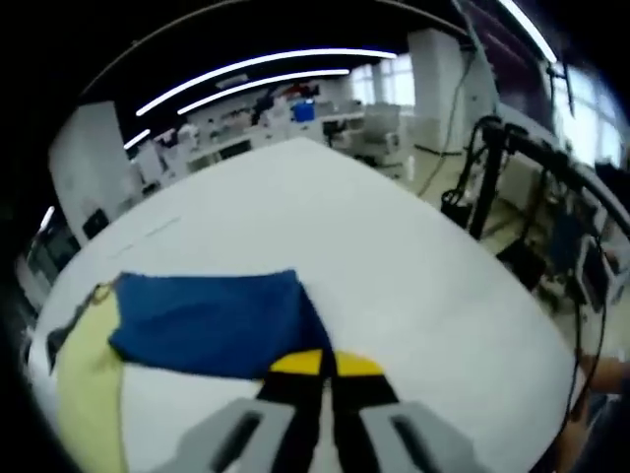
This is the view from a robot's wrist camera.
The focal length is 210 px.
In the actual world, the surface at (x=174, y=312) is how far from the surface at (x=403, y=315), in centimeters? Round it.
Answer: roughly 22 centimetres
How much distance separates the camera from the blue sleeve at (x=212, y=320), in centimeters? Round it.
Answer: roughly 16 centimetres
Compare the depth of the surface at (x=236, y=221) and the surface at (x=403, y=315). Which is farther?
Answer: the surface at (x=236, y=221)
How far from the camera would you say the surface at (x=400, y=175) is, in centimeters? Round it.
Answer: roughly 231 centimetres
Does the surface at (x=429, y=311) appear deeper in the image than the surface at (x=325, y=104)? Yes or no?
Answer: no
In this picture, how far from the camera is the surface at (x=391, y=252), in centimeters? Round it.
Answer: roughly 20 centimetres
